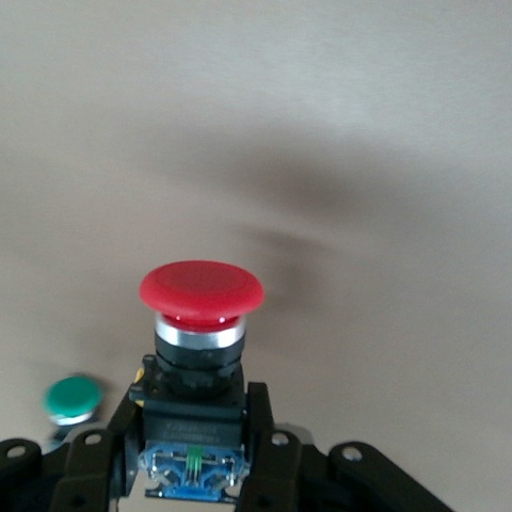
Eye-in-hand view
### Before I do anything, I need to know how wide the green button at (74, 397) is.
Close to 4.0 centimeters.

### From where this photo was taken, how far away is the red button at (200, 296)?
13.1 centimeters, roughly.

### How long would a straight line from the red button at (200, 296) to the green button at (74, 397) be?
Just about 22.3 centimeters.

